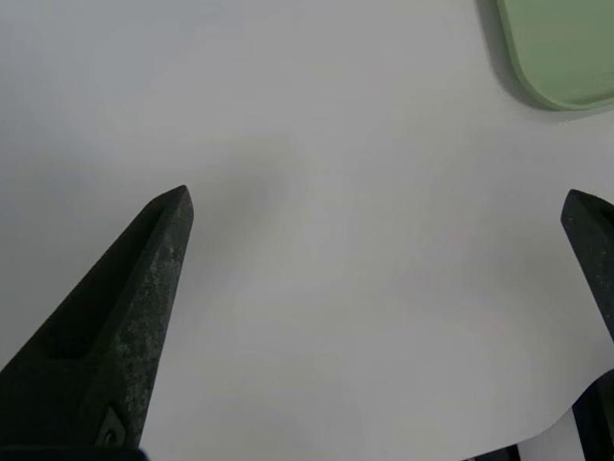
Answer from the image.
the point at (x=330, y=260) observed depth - 0.26 m
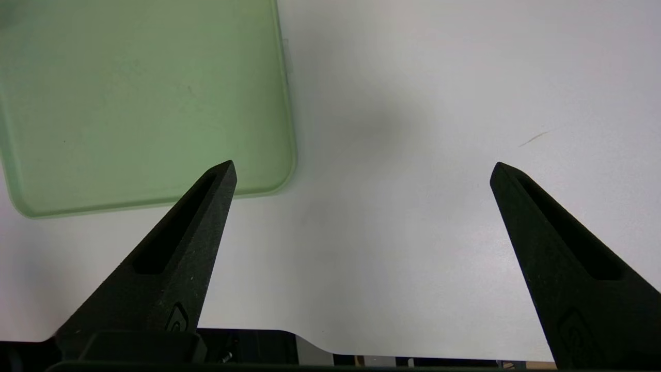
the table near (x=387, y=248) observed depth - 0.31 m
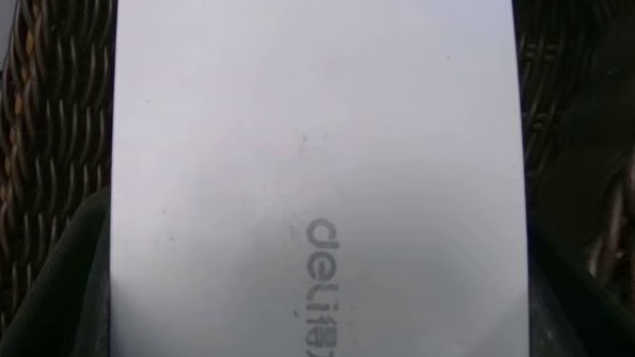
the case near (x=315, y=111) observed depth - 0.10 m
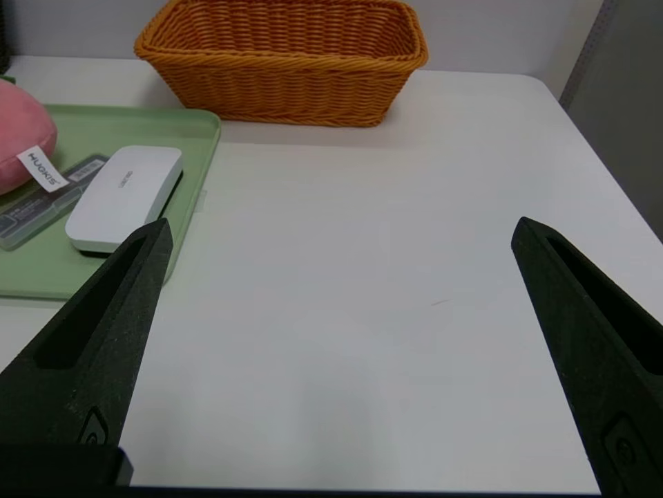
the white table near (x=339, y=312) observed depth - 0.32 m
